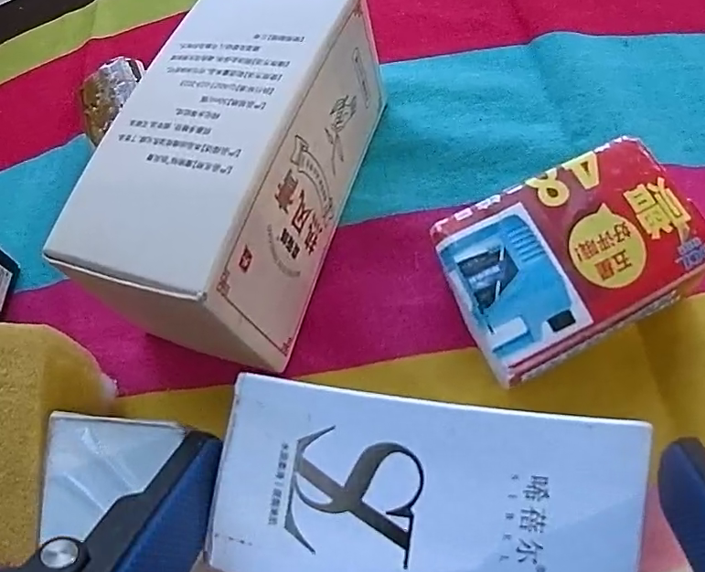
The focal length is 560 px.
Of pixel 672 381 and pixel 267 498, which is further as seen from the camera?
pixel 672 381

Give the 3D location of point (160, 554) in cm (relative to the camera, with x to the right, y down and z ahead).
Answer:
(-3.4, 4.4, 8.4)

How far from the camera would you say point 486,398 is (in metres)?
0.135

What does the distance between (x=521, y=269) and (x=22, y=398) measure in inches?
5.08

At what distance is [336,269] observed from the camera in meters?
0.159

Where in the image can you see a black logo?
[387,527]

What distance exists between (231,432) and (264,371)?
44mm

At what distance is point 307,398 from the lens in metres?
0.108

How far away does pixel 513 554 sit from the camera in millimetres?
89

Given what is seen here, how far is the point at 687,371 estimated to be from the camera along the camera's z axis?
0.125 m

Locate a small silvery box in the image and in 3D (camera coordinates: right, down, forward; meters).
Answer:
(100, 488), at (-0.058, 0.044, 0.111)

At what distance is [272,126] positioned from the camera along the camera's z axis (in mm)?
118

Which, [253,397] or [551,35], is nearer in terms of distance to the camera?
[253,397]

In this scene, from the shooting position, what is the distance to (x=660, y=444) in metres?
0.121

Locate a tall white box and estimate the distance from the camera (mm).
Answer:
(228, 186), 113 mm

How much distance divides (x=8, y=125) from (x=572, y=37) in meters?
0.250

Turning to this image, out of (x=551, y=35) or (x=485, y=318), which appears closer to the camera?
(x=485, y=318)

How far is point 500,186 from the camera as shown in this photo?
0.159 meters

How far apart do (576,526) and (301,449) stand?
0.053m

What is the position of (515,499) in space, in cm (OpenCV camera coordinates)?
(2.8, 3.8, 9.3)
